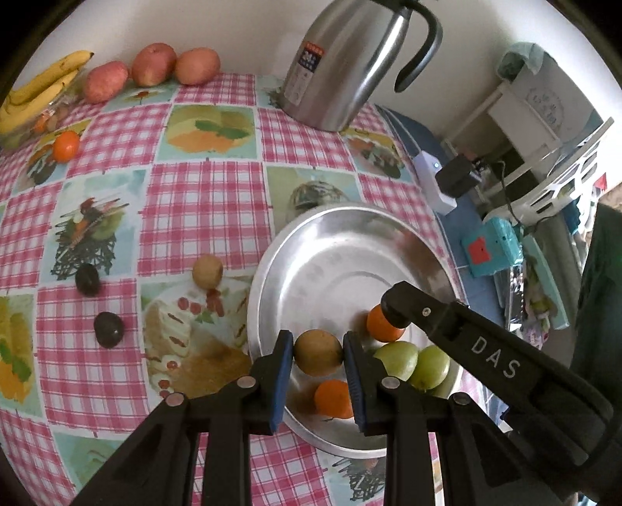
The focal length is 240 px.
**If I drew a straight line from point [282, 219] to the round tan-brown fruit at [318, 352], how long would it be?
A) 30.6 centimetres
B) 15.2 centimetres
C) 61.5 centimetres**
B

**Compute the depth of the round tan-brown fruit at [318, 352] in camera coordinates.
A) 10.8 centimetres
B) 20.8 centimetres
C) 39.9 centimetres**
A

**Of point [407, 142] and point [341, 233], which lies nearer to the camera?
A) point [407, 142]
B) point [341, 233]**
B

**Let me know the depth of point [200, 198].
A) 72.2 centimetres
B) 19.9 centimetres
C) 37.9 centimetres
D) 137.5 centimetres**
B

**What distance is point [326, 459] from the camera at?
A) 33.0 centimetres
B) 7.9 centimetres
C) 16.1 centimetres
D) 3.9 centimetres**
C

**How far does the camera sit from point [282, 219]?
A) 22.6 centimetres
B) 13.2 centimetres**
A

